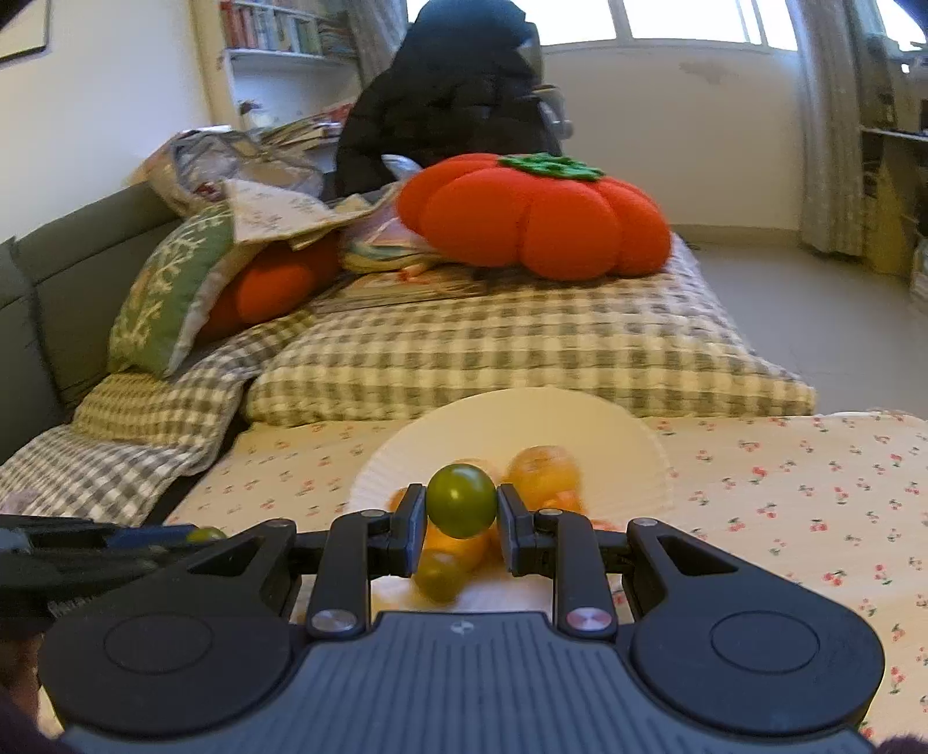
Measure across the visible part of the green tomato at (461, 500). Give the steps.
True size ≈ 2.5 cm
Endpoints: (461, 463), (461, 539)
Apparent size = 539 - 463 = 76 px
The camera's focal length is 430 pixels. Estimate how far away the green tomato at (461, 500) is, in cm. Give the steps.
Distance from the camera = focal length * true size / apparent size = 430 * 2.5 / 76 = 14.1 cm
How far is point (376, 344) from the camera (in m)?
0.448
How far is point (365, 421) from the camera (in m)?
0.441
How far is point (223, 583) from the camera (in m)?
0.060
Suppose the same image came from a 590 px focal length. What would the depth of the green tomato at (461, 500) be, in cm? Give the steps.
Distance from the camera = focal length * true size / apparent size = 590 * 2.5 / 76 = 19.4 cm
